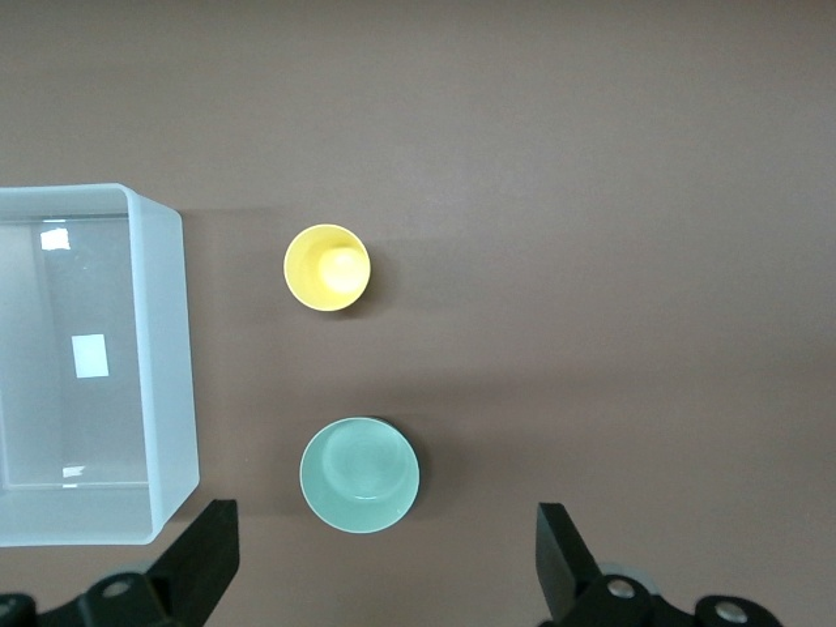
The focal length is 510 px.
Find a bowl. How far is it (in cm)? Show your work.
Position in the image: (358, 469)
Edges: (301, 474), (418, 474)
Apparent size = 418 − 301 = 117 px
Physical size ≈ 12.2 cm
Depth = focal length × physical size ÷ apparent size = 510 × 12.2 ÷ 117 = 53.2 cm
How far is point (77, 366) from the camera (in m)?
0.541
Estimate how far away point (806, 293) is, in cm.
51.1
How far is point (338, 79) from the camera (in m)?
0.499
